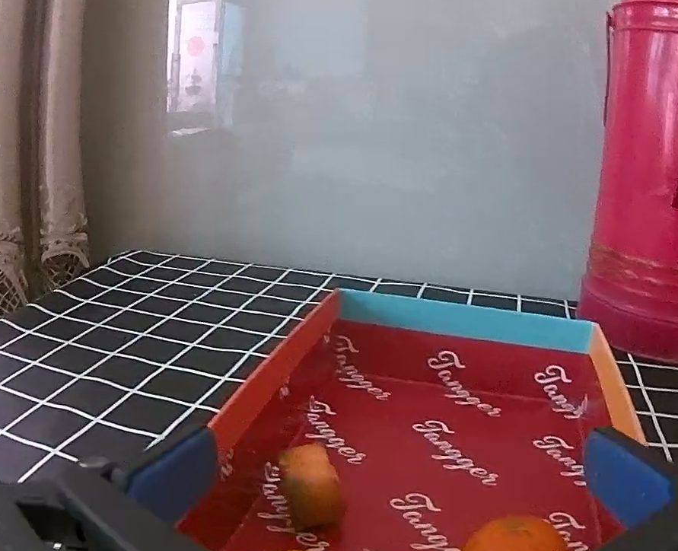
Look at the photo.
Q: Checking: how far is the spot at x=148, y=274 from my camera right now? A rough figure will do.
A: Approx. 0.56m.
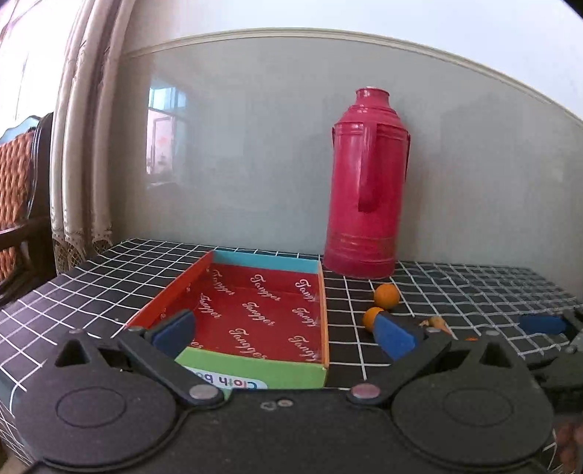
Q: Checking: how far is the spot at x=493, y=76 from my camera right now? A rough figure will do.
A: Approx. 0.51m.
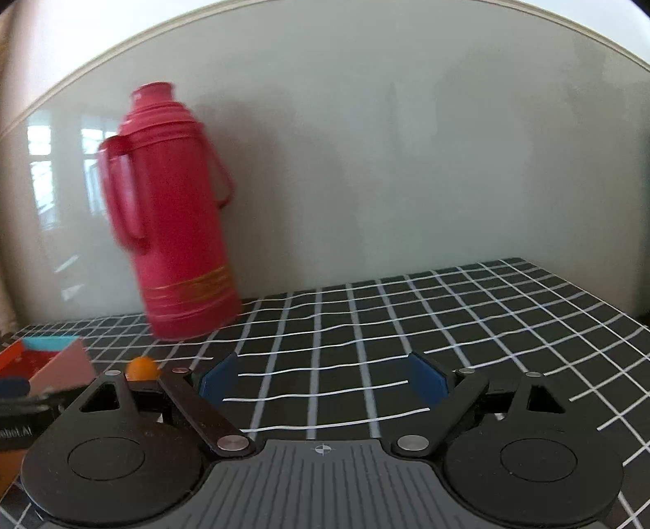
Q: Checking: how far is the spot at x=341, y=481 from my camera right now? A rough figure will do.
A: Approx. 0.04m.
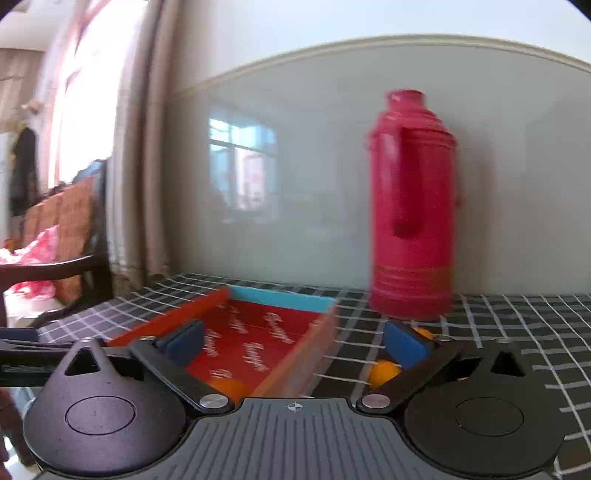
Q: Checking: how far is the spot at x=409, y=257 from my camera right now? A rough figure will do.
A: Approx. 0.37m.
